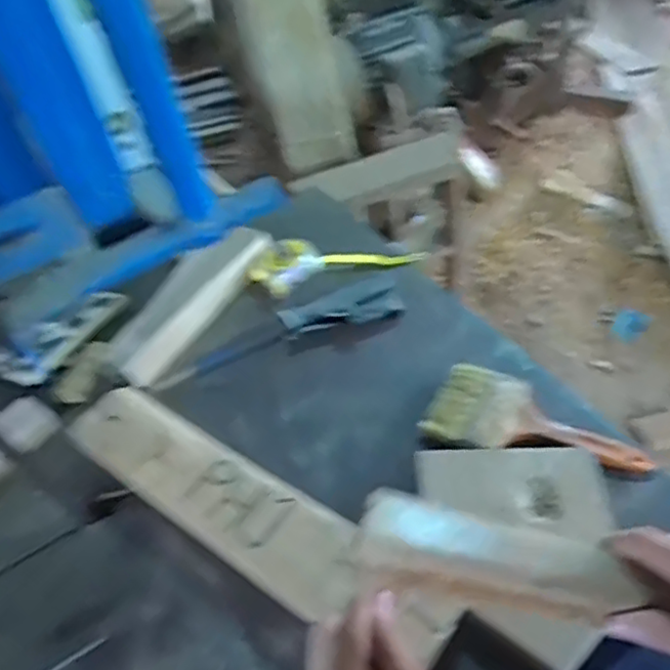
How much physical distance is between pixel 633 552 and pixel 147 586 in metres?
0.378

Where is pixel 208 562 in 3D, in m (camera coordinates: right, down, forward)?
(-0.106, 0.192, 0.571)

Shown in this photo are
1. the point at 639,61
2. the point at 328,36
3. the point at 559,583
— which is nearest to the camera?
the point at 559,583

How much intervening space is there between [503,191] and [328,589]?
175.7cm

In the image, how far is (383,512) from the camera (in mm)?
433

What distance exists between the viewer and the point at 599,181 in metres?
2.035

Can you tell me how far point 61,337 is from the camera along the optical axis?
2.620 feet

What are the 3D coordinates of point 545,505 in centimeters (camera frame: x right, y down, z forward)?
(16.8, 13.6, 54.1)

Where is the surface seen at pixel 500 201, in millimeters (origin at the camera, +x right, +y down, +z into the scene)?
(501, -405, 2059)

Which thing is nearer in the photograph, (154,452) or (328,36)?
(154,452)

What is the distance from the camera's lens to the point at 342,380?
68.1 cm

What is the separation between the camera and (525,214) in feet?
6.772

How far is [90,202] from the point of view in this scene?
0.496 metres

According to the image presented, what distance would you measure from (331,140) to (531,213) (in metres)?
0.877

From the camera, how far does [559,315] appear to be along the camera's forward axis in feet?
5.668

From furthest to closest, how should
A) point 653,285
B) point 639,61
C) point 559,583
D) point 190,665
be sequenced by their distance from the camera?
point 639,61 → point 653,285 → point 190,665 → point 559,583

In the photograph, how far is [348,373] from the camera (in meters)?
0.688

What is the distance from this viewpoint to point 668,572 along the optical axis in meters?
0.385

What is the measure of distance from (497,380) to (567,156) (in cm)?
167.7

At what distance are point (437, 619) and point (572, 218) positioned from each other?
1.758 metres

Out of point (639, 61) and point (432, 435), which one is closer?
point (432, 435)

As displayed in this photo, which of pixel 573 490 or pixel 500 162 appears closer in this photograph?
pixel 573 490

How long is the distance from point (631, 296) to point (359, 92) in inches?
34.26
